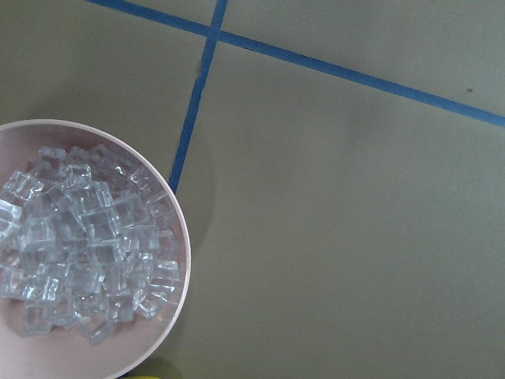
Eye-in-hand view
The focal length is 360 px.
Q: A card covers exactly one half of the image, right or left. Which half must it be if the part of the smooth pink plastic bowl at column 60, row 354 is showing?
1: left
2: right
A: 2
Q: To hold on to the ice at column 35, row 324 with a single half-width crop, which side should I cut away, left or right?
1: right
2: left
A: 1
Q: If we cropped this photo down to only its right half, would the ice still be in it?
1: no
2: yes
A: 1
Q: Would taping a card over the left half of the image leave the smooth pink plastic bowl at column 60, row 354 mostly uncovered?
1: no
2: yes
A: 1
